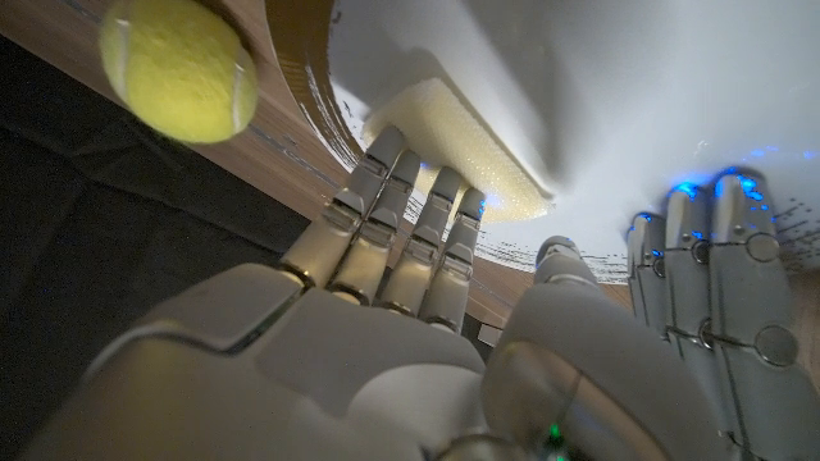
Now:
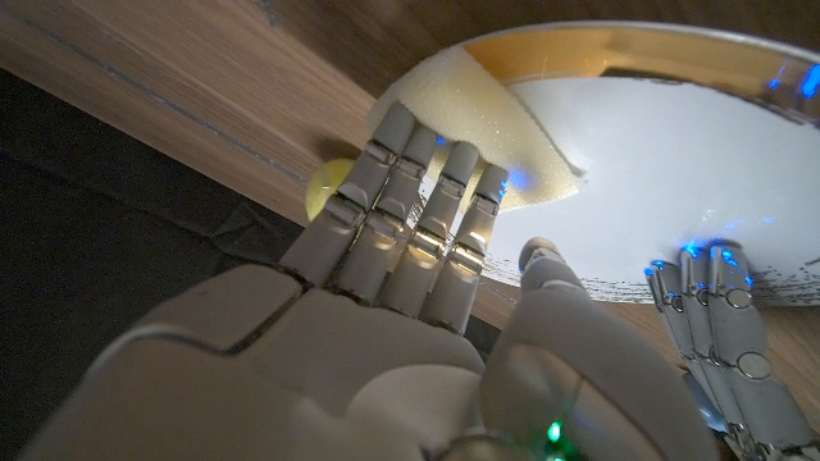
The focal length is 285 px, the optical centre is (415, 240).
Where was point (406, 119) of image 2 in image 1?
moved
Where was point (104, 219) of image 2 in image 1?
out of view
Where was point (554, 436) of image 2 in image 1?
moved
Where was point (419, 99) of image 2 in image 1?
moved
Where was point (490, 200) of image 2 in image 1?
moved
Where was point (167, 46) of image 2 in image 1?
out of view
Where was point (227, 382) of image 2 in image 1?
on the gripper
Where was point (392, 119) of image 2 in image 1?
moved
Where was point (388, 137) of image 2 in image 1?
moved
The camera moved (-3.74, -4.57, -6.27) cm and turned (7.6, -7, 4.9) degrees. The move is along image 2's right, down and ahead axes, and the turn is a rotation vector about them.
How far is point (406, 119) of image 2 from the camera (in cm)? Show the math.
Same point in image 1: it moved, so can't triangulate
Depth by eye ≈ 12.0 cm
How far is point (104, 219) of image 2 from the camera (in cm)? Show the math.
Same point in image 1: out of view, so can't triangulate
Depth by eye ≈ 44.3 cm
